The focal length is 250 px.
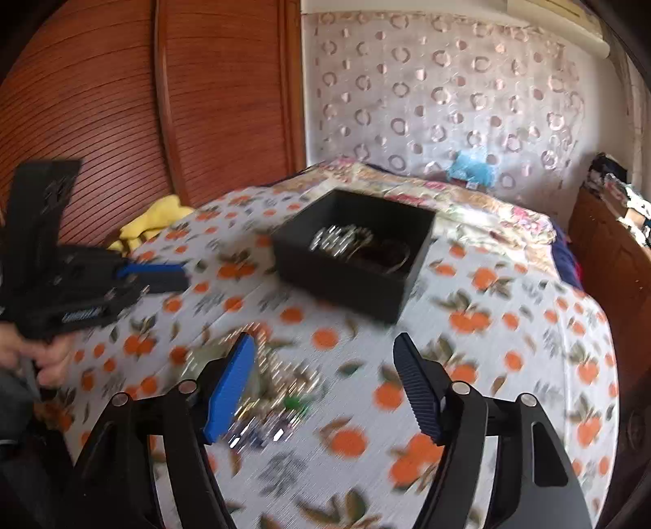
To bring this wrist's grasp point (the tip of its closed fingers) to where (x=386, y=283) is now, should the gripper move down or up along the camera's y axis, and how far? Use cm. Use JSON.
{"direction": "up", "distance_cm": 3.0}

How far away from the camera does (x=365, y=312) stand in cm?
21.1

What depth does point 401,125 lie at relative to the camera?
5.498 ft

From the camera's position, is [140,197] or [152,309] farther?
[140,197]

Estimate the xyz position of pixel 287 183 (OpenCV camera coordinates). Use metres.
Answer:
(-0.177, -0.436, 1.132)

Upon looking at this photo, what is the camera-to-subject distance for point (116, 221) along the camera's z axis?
2.084 feet

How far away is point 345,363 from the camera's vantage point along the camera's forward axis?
18.2cm

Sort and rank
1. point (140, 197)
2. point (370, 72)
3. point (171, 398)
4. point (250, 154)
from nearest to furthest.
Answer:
point (171, 398) → point (140, 197) → point (250, 154) → point (370, 72)

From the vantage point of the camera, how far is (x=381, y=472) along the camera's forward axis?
11.7 cm

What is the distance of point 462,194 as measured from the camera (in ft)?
3.68

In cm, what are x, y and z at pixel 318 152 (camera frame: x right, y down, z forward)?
(-5.6, -115.9, 218.8)

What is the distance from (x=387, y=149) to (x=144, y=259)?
6.662 ft

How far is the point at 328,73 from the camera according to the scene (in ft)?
5.40

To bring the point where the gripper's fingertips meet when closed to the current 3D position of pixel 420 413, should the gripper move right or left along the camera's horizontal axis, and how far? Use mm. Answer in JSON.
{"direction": "right", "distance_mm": 33}

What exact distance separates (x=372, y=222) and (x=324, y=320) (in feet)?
0.46

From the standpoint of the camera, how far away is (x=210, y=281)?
26.0 cm

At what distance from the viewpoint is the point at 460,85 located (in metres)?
1.24

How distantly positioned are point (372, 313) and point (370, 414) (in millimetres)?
85

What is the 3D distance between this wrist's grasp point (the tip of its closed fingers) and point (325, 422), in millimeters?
65

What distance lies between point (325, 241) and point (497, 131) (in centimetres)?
194.9

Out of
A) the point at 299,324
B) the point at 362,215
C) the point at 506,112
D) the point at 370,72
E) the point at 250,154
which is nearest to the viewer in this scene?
the point at 299,324

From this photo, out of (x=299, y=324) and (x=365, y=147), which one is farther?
(x=365, y=147)

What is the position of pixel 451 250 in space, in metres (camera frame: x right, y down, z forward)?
(0.158, -0.030, 0.283)

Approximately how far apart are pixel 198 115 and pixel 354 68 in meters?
1.52

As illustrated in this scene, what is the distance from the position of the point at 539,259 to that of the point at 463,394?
1.04 m

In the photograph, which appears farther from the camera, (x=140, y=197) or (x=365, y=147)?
(x=365, y=147)

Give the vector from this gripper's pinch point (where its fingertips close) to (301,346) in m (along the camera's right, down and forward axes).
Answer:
(-0.020, 0.021, 0.066)
